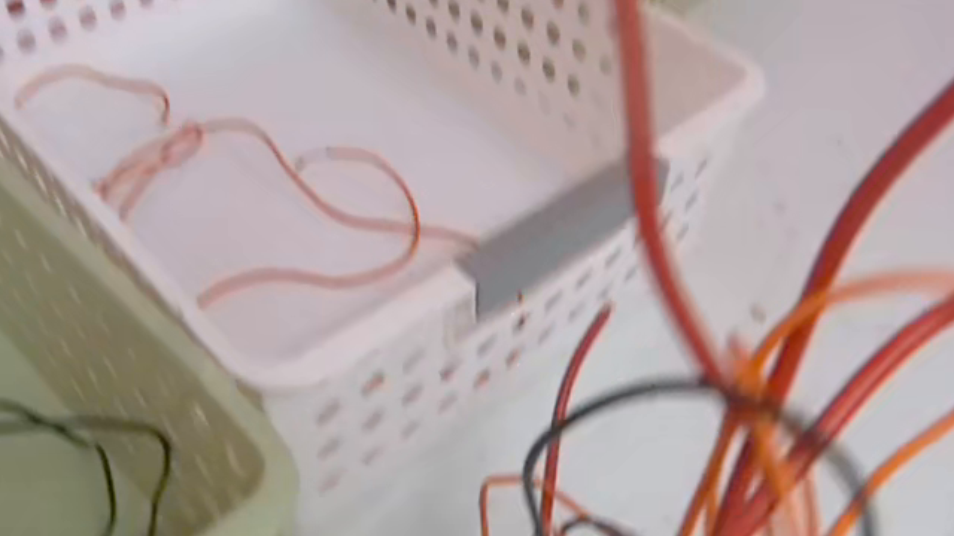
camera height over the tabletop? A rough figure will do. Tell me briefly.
It's 266 millimeters up.
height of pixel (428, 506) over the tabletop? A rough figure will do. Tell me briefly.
Its height is 0 millimeters.
